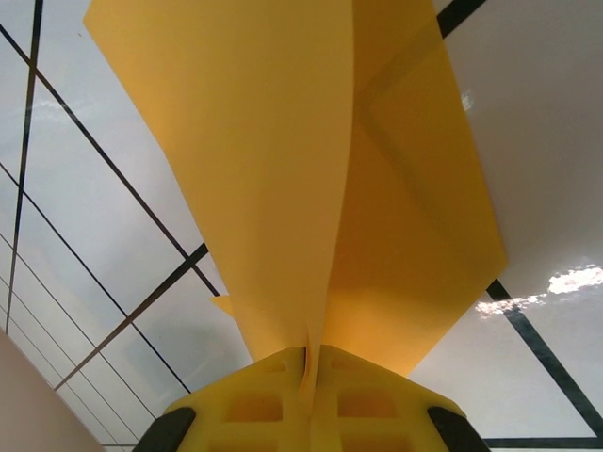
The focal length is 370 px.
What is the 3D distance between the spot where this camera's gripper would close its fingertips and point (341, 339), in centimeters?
2.5

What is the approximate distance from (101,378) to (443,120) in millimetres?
365

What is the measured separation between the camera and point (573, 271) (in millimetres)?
75

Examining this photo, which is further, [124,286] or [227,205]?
[124,286]

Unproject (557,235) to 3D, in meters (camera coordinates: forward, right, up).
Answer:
(0.074, 0.051, -0.001)

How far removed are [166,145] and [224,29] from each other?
0.048 m

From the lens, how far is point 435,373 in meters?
0.109

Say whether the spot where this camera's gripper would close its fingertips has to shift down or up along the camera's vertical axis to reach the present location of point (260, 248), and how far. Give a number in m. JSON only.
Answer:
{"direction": "up", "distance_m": 0.028}

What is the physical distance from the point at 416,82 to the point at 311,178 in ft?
0.115

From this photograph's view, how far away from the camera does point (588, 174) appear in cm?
6.6

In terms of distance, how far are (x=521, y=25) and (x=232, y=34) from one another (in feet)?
0.203

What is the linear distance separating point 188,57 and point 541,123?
0.281 ft

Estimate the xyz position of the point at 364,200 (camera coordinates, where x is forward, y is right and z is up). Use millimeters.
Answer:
(92, 15, 7)

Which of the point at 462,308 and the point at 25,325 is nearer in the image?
the point at 462,308

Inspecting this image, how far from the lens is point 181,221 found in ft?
0.469

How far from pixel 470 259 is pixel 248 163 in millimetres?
64

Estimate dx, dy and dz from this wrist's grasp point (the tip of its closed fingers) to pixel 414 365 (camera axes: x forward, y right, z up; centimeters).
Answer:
(1.7, 3.2, -0.6)

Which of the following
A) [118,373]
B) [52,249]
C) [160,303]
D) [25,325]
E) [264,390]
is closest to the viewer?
[264,390]

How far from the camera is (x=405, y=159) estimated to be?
0.269 ft

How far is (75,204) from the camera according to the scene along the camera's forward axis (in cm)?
18.7

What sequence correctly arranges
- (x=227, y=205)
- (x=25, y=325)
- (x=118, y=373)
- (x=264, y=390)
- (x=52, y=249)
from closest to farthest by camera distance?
(x=264, y=390) → (x=227, y=205) → (x=52, y=249) → (x=118, y=373) → (x=25, y=325)

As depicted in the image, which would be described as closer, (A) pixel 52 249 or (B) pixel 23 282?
(A) pixel 52 249

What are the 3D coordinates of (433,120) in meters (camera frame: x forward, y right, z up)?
(0.076, 0.027, 0.022)

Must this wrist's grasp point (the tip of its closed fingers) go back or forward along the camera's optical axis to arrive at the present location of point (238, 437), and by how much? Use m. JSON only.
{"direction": "back", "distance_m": 0.036}

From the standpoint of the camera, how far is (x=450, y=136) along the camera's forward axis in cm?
7.5

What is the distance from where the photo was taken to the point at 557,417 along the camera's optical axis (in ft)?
0.308

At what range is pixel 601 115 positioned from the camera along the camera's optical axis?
6.1 cm
